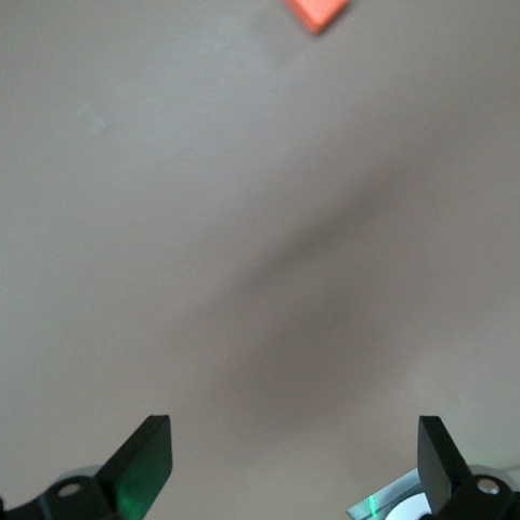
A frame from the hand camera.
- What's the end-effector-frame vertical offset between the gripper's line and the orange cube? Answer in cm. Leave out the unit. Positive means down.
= -27.1
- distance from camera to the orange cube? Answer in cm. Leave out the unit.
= 39.4
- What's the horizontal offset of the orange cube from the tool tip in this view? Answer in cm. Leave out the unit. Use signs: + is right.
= +0.3
